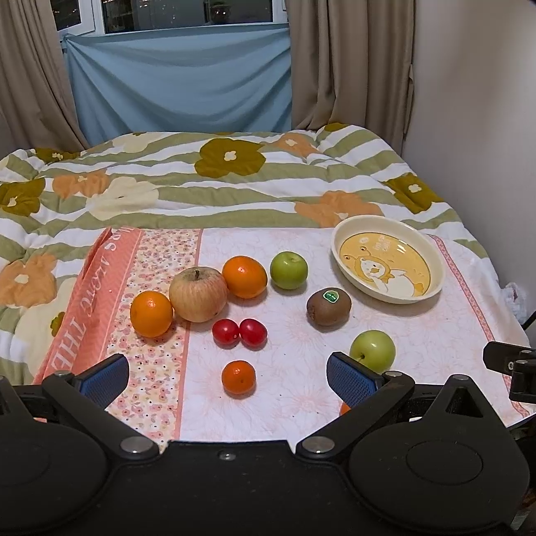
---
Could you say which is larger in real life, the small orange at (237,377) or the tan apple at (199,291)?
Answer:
the tan apple
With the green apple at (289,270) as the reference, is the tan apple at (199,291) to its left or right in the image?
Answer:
left
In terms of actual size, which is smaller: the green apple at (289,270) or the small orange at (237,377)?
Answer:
the small orange
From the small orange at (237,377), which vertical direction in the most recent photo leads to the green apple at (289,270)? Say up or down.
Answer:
up
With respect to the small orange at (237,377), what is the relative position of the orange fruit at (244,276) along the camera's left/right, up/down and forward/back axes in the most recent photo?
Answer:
right 11 mm, up 108 mm, forward 79 mm
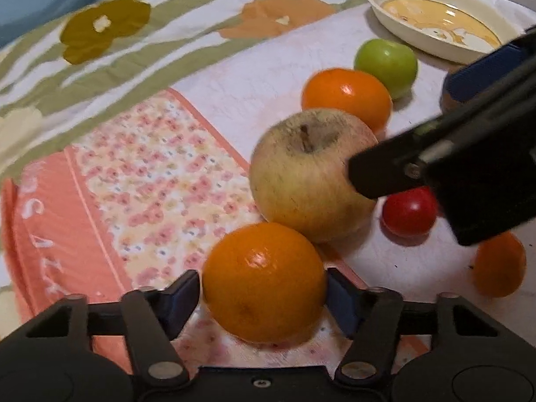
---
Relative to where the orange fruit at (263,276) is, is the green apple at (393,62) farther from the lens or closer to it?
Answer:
farther
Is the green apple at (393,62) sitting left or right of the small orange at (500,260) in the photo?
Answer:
left
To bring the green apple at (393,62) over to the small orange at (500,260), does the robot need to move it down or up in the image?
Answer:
down
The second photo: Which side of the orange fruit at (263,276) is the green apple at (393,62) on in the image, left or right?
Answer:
right
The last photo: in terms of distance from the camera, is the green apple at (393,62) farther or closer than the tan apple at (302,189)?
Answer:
farther
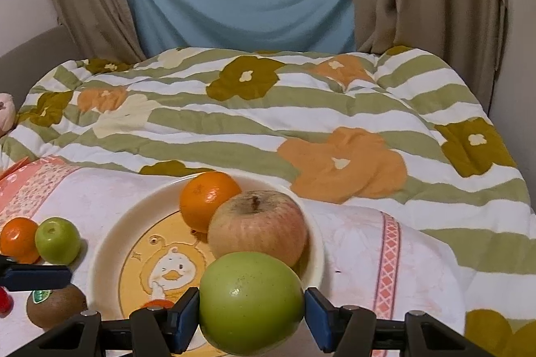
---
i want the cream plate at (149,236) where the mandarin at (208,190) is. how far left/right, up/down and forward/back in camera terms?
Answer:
right 65 mm, up 42 mm, back 32 mm
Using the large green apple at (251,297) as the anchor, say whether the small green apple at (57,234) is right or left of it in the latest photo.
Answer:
left
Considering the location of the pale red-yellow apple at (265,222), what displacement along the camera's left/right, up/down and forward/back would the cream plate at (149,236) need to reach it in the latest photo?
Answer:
right 111 mm, up 14 mm, back 91 mm
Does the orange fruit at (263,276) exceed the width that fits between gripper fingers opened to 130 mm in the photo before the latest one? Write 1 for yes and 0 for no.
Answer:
0
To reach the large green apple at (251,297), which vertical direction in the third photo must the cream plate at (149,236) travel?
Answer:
down
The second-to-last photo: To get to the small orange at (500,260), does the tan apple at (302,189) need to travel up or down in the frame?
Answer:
down
